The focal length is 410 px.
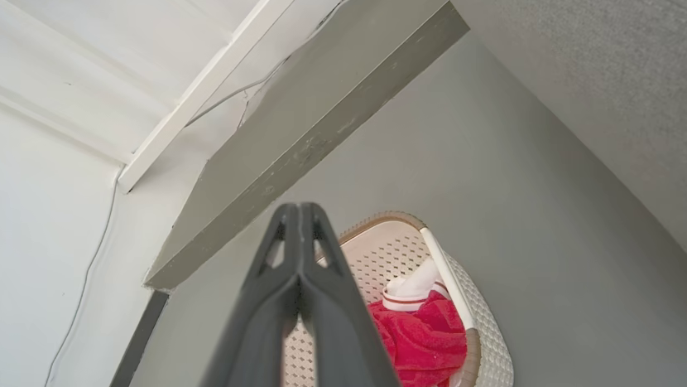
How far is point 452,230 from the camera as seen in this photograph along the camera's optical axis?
0.557 metres

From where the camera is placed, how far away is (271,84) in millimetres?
986

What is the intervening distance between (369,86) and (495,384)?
0.513 m

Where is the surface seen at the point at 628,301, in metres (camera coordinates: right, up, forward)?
(0.258, -0.098, 0.404)

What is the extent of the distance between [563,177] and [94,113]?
90.1cm

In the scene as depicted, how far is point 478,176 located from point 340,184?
0.258 meters

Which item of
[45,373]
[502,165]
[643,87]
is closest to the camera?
[643,87]

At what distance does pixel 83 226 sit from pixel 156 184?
0.194 metres

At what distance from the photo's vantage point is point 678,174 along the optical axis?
220 millimetres

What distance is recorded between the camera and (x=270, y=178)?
2.724 feet

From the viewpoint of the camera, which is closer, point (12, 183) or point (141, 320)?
point (12, 183)

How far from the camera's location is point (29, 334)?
0.813 m

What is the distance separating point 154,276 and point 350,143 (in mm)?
598

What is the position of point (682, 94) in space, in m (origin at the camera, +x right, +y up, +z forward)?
(0.144, 0.043, 0.188)

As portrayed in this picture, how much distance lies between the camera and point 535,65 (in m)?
0.316

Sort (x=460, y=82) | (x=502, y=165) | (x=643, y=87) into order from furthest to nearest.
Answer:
1. (x=460, y=82)
2. (x=502, y=165)
3. (x=643, y=87)

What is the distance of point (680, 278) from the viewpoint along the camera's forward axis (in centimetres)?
38.5

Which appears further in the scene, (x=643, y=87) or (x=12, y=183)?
(x=12, y=183)

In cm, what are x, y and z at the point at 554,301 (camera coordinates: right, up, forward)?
(21.3, -10.9, 44.5)

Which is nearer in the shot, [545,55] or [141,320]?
[545,55]

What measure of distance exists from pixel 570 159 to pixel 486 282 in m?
0.170

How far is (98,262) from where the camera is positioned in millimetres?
899

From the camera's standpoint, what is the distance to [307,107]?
81.7cm
